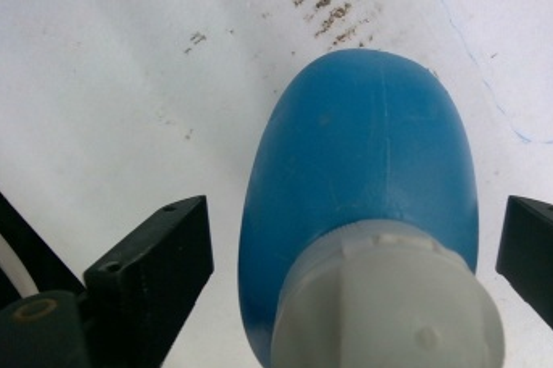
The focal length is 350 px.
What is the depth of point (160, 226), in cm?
7.8
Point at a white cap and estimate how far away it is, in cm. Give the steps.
Location: (387, 322)
Edges: (279, 304), (494, 304)
Apparent span = 494 - 279 = 215 px
Real span: about 2.4 cm
Depth = focal length * real span / apparent span = 350 * 2.4 / 215 = 3.9 cm
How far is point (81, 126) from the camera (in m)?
0.22
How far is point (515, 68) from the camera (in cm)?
22.5
